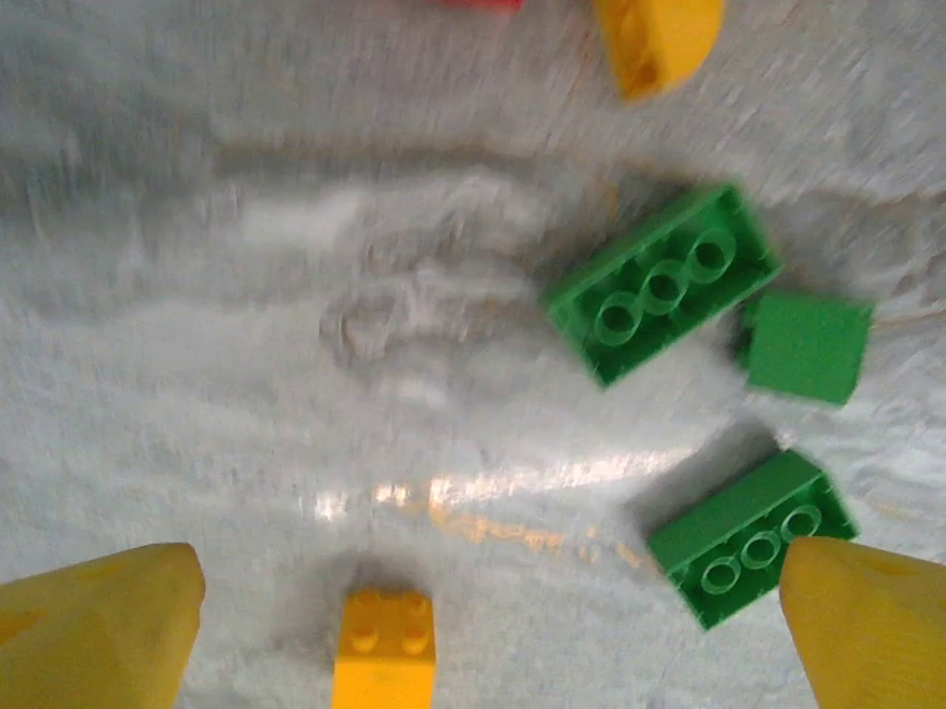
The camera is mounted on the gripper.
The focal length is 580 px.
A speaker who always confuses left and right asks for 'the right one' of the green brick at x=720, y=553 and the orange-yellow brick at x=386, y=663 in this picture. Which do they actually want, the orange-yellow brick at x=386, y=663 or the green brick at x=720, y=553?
the orange-yellow brick
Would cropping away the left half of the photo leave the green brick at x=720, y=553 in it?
yes
